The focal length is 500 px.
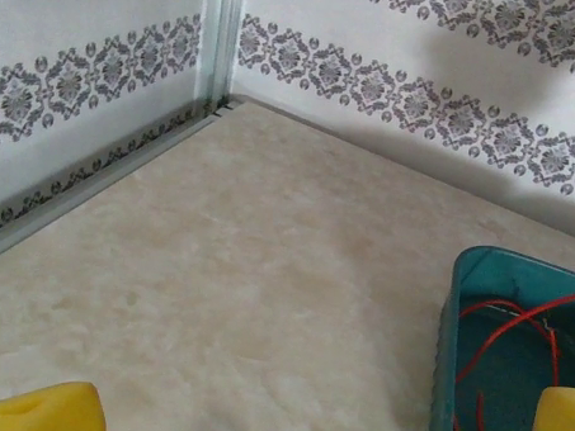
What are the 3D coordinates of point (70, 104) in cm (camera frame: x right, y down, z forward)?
(-21.4, -11.0, 50.7)

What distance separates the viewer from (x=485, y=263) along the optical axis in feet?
1.38

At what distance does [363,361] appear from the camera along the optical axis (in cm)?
38.1

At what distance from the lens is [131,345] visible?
356mm

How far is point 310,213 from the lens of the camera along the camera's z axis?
520mm

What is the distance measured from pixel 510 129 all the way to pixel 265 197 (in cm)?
30.7

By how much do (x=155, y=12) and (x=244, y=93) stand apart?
0.18 m

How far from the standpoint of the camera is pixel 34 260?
1.322ft

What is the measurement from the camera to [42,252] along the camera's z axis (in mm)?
411

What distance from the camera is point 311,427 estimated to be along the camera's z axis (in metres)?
0.33

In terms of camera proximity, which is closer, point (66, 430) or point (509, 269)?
point (66, 430)

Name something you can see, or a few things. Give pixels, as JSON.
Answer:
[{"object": "teal tray", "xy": [457, 427]}]

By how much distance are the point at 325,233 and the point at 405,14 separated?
0.926 ft

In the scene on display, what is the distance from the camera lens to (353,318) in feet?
1.36

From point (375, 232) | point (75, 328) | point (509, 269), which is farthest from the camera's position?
point (375, 232)

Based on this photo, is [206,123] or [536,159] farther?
[206,123]

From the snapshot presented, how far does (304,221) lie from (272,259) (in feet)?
0.23

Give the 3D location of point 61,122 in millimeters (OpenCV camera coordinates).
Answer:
(-222, -92, 506)
